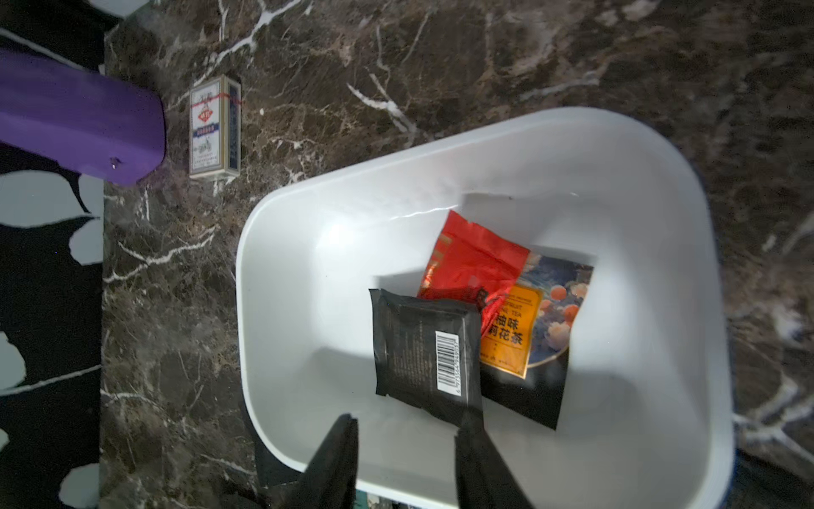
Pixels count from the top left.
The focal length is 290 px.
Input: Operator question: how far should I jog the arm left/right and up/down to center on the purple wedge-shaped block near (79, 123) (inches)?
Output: left: 13.2, up: 2.9
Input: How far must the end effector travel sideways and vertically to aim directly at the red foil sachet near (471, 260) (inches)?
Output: right: 1.5, up: 0.5
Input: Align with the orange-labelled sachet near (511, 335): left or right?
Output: right
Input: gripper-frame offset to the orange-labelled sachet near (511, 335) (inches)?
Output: right: 2.5, down: 0.9, forward: 2.7
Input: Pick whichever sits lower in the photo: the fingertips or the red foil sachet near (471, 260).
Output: The fingertips.
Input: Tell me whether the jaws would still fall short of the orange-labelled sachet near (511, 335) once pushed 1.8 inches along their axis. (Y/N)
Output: Y.
